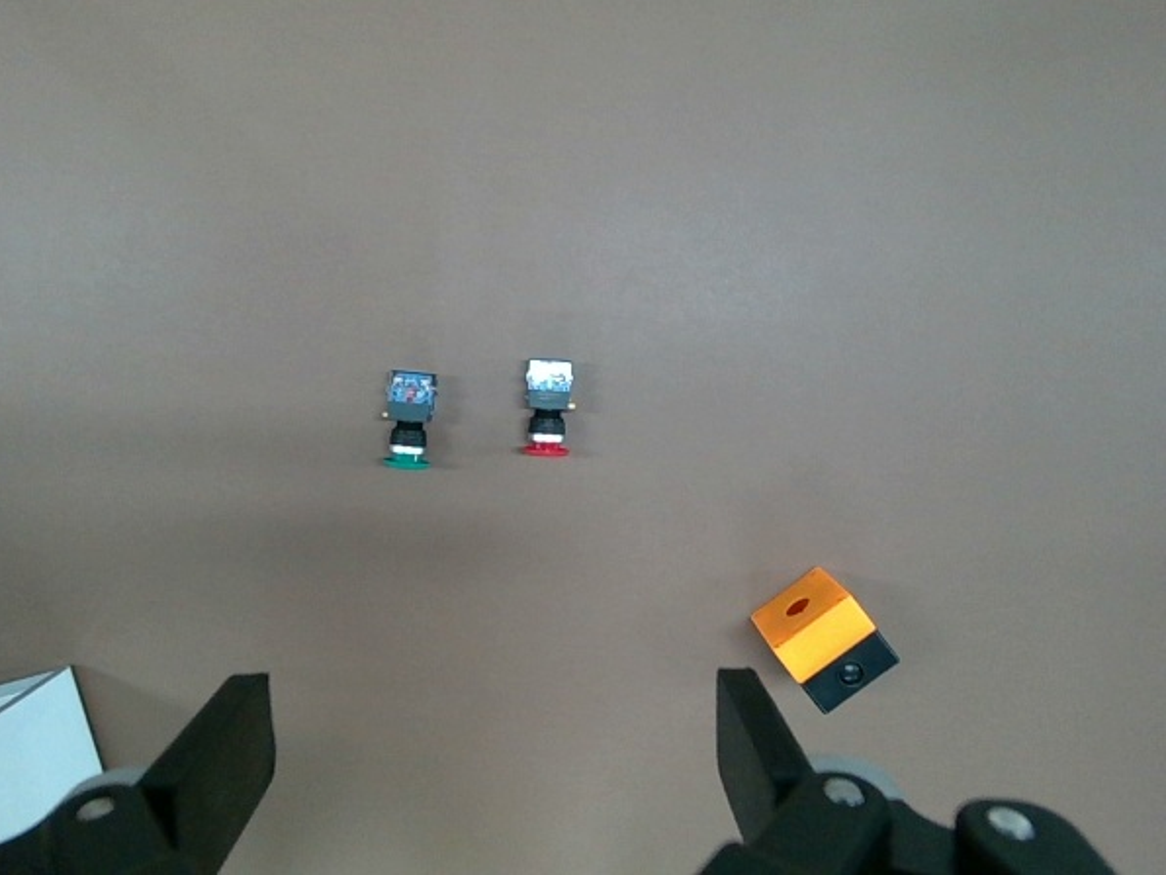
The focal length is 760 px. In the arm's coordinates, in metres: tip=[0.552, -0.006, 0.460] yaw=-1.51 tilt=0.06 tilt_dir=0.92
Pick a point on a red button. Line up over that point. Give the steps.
Red button: pixel (546, 412)
Going straight down, the gripper lands at: (551, 442)
Error right in the image: about -0.005 m
Error up in the image: about 0.023 m
Image right, in the arm's axes = (cos(yaw), sin(yaw)) = (cos(-1.51), sin(-1.51)) = (0.061, -0.998)
Image up, in the arm's axes = (-sin(yaw), cos(yaw)) = (0.998, 0.061)
Move = error right * image right + error up * image up = -0.005 * (0.061, -0.998) + 0.023 * (0.998, 0.061) = (0.023, 0.006) m
New position = tip + move = (0.552, -0.006) + (0.023, 0.006) = (0.575, 0.000) m
Distance to move = sqrt(0.023^2 + 0.006^2) = 0.024 m
Lined up before moving (within 0.02 m)? 0.024 >= 0.02, so no
